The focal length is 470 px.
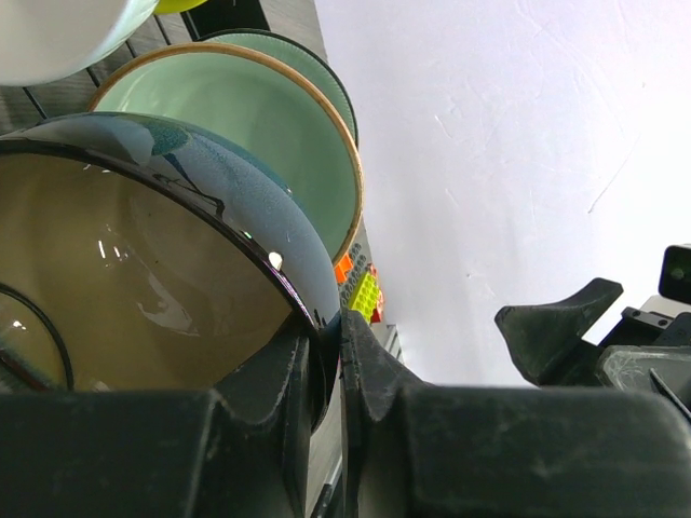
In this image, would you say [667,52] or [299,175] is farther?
[667,52]

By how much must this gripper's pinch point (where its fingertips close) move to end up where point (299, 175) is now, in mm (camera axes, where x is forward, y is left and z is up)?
(51, 13, 55)

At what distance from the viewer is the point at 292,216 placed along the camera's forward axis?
0.125 meters

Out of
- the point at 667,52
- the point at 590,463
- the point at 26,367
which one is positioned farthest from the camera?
the point at 667,52

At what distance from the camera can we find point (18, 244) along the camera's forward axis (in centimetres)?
14.5

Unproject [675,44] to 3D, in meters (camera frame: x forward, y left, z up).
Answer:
(0.574, -0.400, 0.260)

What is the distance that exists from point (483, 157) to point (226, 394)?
2.113ft

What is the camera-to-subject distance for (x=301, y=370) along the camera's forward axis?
103mm

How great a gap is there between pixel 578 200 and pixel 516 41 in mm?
228

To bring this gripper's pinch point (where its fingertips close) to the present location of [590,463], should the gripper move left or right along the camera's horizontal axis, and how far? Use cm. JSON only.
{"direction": "right", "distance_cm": 2.3}

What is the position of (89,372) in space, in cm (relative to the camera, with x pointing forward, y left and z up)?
(17.0, 9.6, -4.2)

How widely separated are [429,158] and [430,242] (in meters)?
0.126

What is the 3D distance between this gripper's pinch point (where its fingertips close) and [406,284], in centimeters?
60.2

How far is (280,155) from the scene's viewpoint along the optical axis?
197 millimetres

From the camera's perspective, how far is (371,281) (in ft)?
1.776

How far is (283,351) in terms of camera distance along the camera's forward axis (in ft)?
0.333

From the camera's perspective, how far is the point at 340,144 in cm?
18.9

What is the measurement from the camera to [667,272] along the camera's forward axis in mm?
356

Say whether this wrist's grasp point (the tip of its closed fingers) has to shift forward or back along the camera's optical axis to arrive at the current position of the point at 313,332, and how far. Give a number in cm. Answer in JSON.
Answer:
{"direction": "back", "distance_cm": 3.3}

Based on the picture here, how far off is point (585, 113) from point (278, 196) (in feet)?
2.031

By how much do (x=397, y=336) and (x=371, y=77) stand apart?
40.3 centimetres

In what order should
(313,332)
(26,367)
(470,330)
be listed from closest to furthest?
(313,332) < (26,367) < (470,330)

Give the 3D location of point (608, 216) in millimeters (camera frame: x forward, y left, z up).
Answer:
(647, -360, 58)

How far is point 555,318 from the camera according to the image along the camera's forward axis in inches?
13.31

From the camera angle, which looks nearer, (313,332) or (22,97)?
(313,332)

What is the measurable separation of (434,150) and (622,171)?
24.8 centimetres

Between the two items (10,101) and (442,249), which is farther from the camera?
(442,249)
